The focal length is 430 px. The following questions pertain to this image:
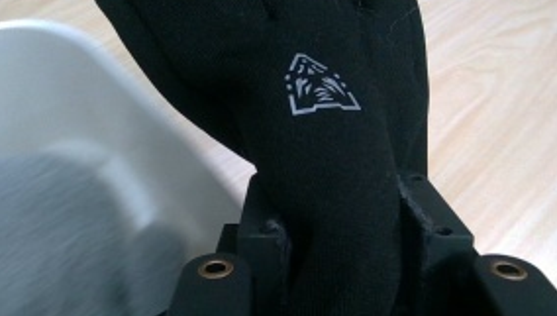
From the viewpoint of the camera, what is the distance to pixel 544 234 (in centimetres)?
28.2

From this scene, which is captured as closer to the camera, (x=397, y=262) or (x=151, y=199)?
(x=397, y=262)

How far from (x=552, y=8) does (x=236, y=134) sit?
1.392 feet

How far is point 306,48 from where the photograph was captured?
9.0 centimetres

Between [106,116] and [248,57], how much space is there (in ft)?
0.555

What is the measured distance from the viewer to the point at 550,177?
12.01 inches

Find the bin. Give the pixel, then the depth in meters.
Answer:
(0, 165), 0.239 meters

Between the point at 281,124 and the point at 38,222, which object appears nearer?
the point at 281,124

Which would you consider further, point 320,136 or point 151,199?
point 151,199

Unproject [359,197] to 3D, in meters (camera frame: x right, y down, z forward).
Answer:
(0.016, 0.008, 0.081)

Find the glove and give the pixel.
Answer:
[324,136]

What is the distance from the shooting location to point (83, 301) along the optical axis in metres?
0.225

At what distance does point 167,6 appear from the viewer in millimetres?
90

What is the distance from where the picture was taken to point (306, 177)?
0.082 m

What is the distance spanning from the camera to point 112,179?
0.257 metres

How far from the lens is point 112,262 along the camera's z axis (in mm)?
236

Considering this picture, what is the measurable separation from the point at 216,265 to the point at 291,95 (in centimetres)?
3.6

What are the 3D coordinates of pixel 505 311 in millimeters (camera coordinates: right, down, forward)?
(33, 22, 60)

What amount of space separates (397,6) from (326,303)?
83 mm
